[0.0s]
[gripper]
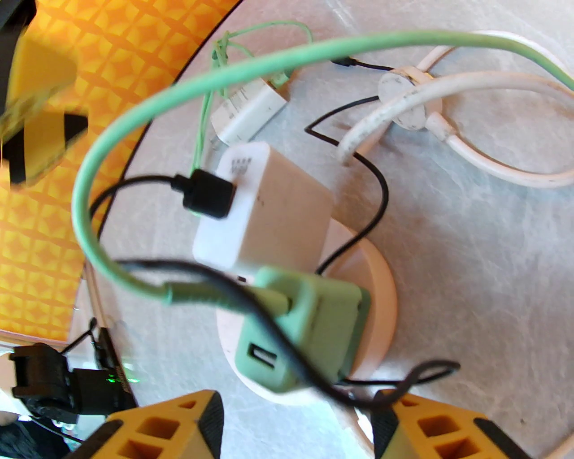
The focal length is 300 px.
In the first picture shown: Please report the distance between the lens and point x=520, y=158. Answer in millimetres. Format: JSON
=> {"answer_mm": 115}
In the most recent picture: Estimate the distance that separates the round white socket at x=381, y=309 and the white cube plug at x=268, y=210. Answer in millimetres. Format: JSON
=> {"answer_mm": 69}
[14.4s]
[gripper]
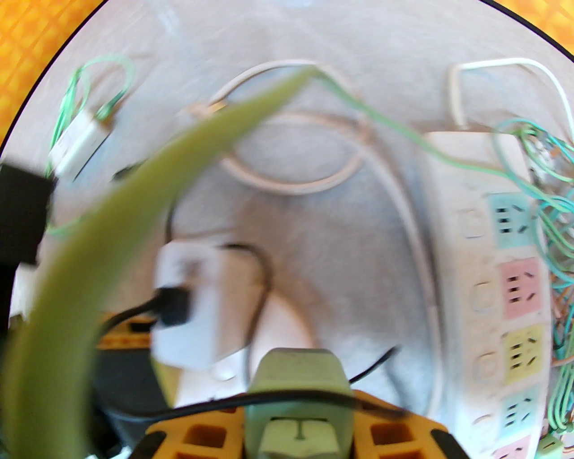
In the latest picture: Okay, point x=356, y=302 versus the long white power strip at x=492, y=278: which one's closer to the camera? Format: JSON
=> {"answer": "long white power strip at x=492, y=278"}
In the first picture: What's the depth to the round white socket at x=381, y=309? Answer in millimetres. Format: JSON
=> {"answer_mm": 131}
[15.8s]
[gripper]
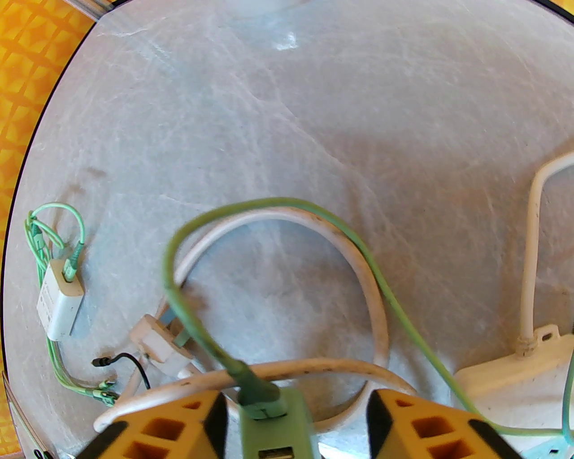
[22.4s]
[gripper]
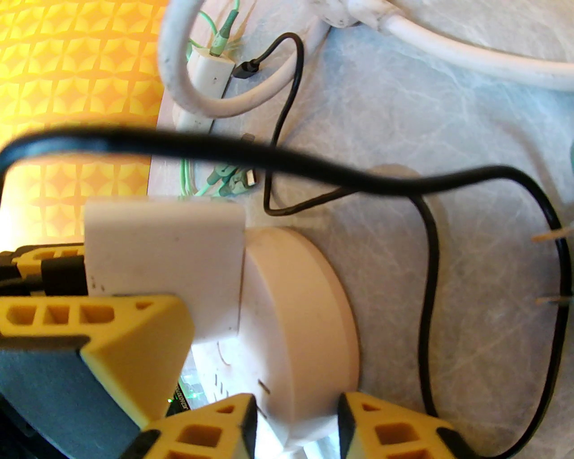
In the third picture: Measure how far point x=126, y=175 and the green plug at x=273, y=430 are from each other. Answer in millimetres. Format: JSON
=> {"answer_mm": 198}
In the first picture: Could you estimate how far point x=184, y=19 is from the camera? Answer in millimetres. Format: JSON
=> {"answer_mm": 385}
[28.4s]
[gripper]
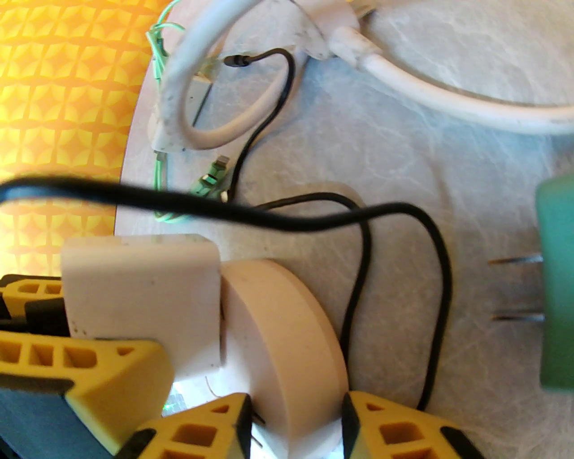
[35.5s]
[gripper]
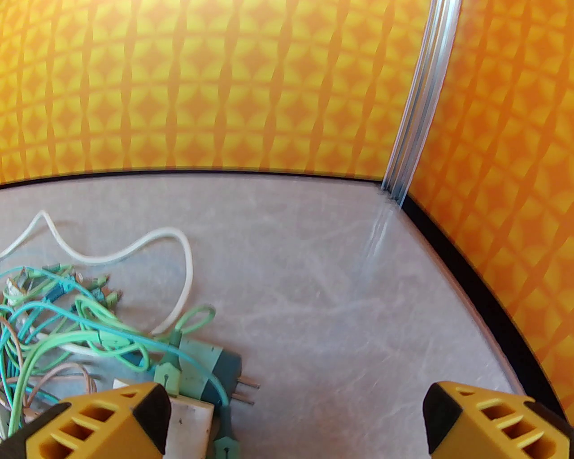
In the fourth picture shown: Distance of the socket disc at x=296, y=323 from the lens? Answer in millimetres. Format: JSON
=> {"answer_mm": 86}
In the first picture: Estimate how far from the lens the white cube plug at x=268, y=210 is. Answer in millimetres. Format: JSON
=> {"answer_mm": 109}
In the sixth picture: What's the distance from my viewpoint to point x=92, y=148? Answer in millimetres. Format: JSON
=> {"answer_mm": 379}
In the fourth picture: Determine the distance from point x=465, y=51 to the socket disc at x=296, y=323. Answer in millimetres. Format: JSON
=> {"answer_mm": 91}
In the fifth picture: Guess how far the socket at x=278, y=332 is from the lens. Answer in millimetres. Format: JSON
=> {"answer_mm": 86}
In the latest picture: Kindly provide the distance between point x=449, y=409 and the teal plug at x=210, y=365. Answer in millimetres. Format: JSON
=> {"answer_mm": 127}
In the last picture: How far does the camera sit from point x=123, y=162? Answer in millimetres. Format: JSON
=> {"answer_mm": 406}
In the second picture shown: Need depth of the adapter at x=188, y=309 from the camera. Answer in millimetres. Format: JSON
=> {"answer_mm": 108}
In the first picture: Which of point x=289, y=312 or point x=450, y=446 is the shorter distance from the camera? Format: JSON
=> {"answer": "point x=450, y=446"}
